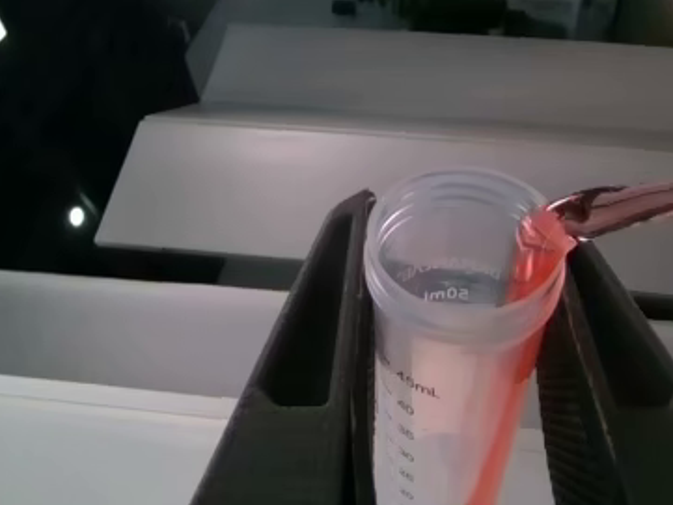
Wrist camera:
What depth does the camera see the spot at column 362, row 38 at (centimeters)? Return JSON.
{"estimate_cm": 223.7}
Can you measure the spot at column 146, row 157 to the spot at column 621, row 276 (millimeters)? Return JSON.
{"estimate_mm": 1295}
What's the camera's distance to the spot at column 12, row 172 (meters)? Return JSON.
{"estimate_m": 2.815}
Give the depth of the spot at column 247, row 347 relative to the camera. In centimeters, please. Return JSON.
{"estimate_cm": 111.3}
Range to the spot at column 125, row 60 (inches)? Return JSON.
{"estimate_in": 134.1}
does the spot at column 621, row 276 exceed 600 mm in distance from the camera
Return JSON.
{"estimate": true}
